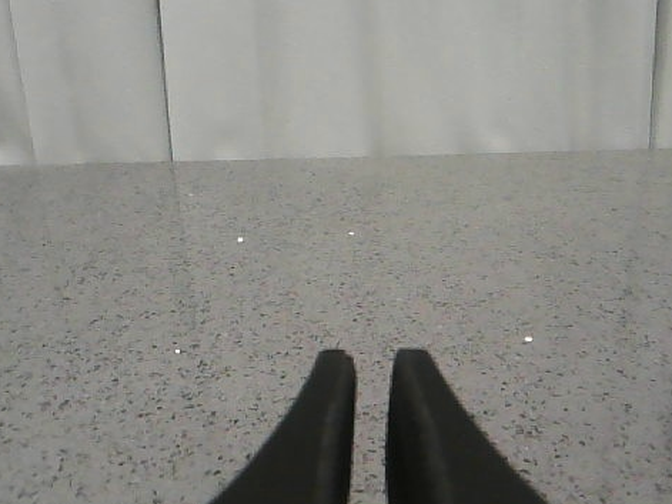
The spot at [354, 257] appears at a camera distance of 43.4 centimeters.
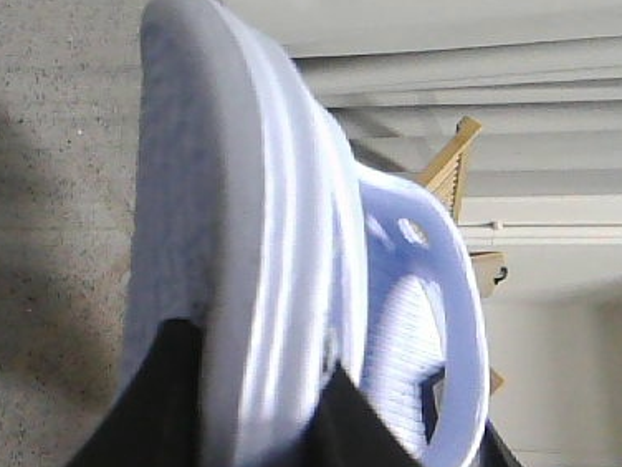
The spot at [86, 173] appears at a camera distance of 46.0 centimeters.
